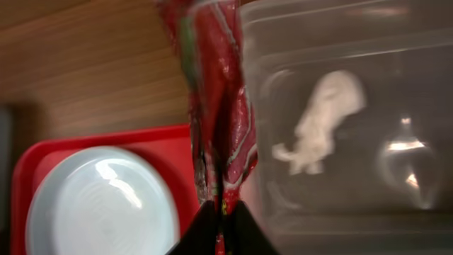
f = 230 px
How far laterally do the gripper fingers have to travel to be aligned with the plate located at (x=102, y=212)? In cm, please.
left by 14.4 cm
In the wrist camera, up or down from the end effector centerline, how far is the plate? In cm, please.
down by 13.1 cm
Given the gripper's current pointing direction, how far ahead of the fingertips is the plate? In cm, please.
13.0 cm
